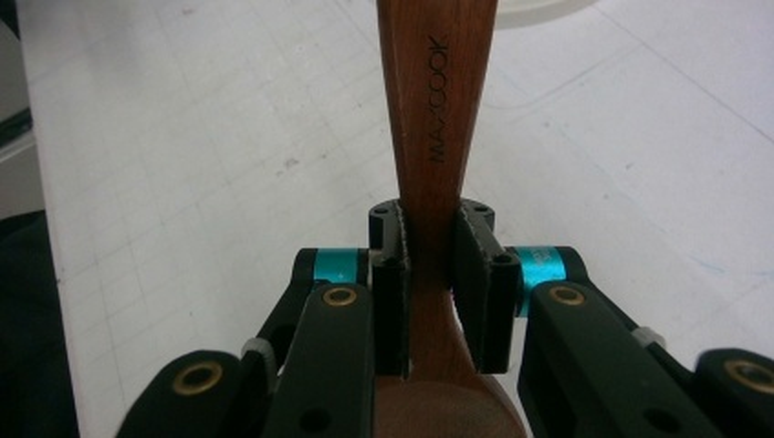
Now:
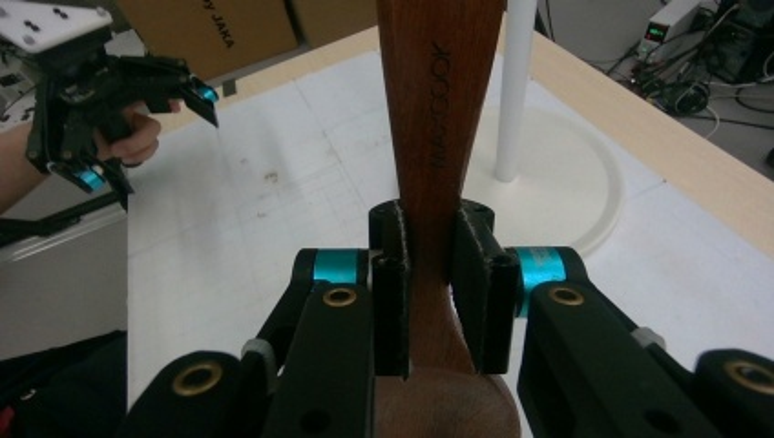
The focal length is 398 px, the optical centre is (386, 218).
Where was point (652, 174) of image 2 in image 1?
out of view
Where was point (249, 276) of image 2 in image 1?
[179, 78]
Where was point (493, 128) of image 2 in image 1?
out of view
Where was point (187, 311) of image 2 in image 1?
[106, 127]
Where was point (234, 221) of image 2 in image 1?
[154, 23]
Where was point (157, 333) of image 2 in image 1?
[74, 155]
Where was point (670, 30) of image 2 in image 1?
out of view
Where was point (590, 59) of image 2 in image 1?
out of view
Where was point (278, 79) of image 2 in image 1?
out of view
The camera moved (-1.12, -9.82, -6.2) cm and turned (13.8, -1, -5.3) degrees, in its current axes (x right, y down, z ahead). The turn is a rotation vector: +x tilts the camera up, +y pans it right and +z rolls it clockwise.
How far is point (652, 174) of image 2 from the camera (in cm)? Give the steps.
Match in image 1: out of view, so can't triangulate
Estimated depth ≈ 36.9 cm
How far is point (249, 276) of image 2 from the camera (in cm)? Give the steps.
Match in image 1: (179, 78)
Lens distortion: small
Corrected for the turn = (179, 78) rotated by (-13.8, 1, 5.3) degrees = (208, 163)
Parallax in y = 163 - 276 = -113 px
Pixels from centre = 163 - 218 = -55 px
Depth = (focal length × move down - pixels from centre × move ahead) / parallax = (398 × (-9.82) - (-55) × (-6.2)) / (-113) = (-3908.36 - 341) / (-113) = -4249.36 / (-113) = 37.6 cm
